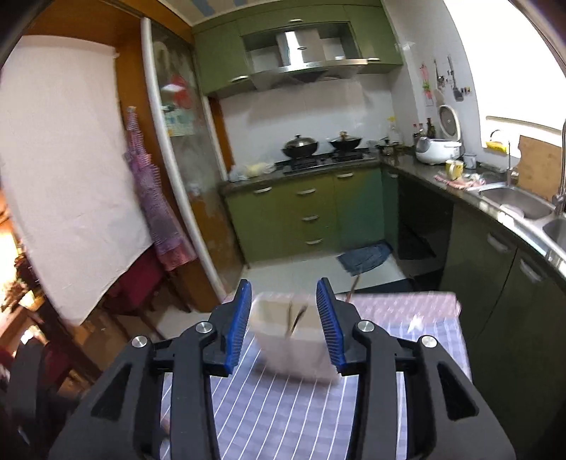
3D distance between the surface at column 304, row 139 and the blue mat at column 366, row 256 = 1.1 m
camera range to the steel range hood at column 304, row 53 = 1.4 m
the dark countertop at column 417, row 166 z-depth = 1.2 m
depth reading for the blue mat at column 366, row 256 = 1.8 m
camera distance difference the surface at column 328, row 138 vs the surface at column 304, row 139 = 0.3 m
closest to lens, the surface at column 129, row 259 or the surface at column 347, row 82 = The surface at column 129, row 259
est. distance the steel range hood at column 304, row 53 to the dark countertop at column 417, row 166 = 1.3 m
